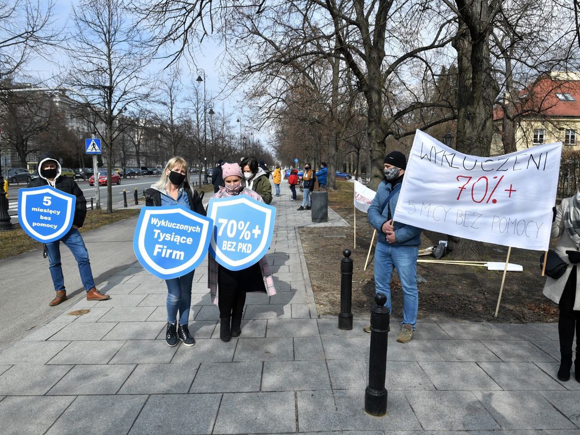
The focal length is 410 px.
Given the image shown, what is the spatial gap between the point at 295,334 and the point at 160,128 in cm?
1851

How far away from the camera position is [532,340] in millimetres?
4265

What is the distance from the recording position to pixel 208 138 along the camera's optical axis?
4286cm

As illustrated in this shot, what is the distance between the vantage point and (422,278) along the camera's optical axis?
21.7 ft

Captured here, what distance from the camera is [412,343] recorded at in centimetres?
414

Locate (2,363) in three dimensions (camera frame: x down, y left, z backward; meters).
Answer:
(1.33, 2.61, -3.81)

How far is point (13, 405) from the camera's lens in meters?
3.12

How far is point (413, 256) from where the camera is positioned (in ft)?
13.2

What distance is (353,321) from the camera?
470 centimetres

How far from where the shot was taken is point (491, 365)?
3680 millimetres

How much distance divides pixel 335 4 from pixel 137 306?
28.6 feet

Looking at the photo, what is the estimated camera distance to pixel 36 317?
5143 mm

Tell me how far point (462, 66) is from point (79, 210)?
24.9ft

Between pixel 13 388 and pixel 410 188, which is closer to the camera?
pixel 13 388

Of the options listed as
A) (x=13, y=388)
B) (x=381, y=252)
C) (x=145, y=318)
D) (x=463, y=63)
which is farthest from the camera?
(x=463, y=63)

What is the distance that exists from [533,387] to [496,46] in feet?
32.6

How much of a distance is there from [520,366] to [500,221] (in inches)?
59.8

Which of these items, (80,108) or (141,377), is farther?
(80,108)

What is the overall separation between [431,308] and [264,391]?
2.90 meters

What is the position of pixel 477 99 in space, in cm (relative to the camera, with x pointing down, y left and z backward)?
(-221, -351, -750)

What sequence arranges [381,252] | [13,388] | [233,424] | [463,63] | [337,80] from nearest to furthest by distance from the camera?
[233,424]
[13,388]
[381,252]
[463,63]
[337,80]

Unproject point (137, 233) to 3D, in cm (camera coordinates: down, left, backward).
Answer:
(15, 137, -373)

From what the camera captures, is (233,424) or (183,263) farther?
(183,263)
